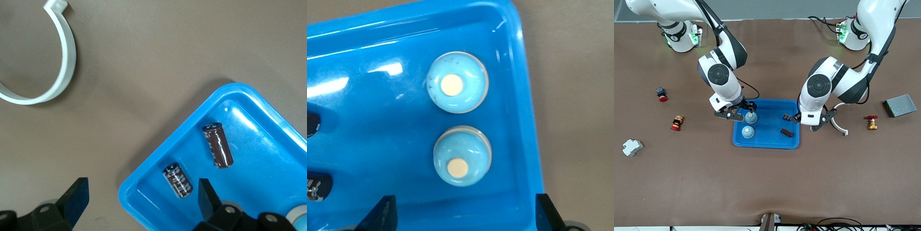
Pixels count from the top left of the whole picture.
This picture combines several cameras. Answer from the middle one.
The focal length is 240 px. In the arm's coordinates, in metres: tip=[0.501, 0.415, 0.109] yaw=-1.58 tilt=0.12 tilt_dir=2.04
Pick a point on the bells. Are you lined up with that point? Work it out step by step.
Bells: at (456, 83)
Where the gripper would land: (477, 159)
Offset right in the picture ≈ -0.017 m
Offset up in the picture ≈ 0.077 m
Picture right, in the arm's axes = (cos(yaw), sin(yaw)) = (cos(-1.58), sin(-1.58)) = (-0.009, -1.000)
Picture up, in the arm's axes = (-sin(yaw), cos(yaw)) = (1.000, -0.009)
Move = offset right × picture right + offset up × picture up = -0.017 × (-0.009, -1.000) + 0.077 × (1.000, -0.009) = (0.077, 0.016) m
Target = tip + move = (0.501, 0.415) + (0.077, 0.016) = (0.578, 0.431) m
Distance to move = √(0.077² + 0.016²) = 0.079 m
Lined up (within 0.02 m)? 0.079 ≥ 0.02, so no
